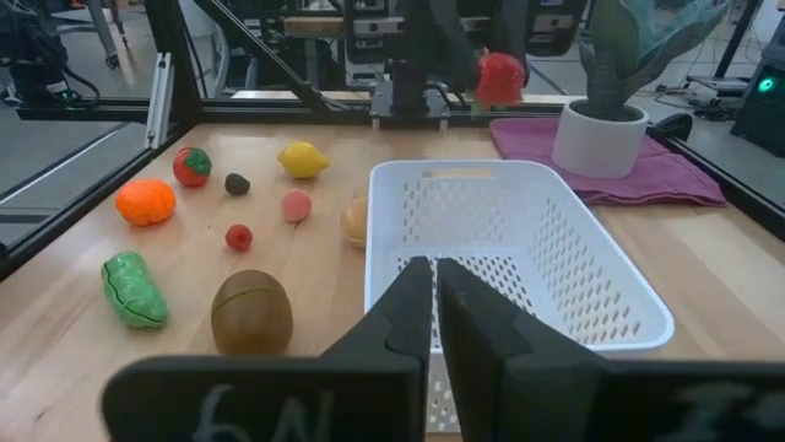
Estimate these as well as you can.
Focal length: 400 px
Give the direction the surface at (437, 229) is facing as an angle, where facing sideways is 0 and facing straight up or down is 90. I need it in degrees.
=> 8
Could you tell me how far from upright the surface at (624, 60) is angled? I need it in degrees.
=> 13
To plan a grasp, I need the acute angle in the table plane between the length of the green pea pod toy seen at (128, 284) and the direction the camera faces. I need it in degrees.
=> 41
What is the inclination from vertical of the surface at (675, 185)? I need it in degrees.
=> 85
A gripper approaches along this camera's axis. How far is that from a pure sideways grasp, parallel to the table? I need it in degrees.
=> 33
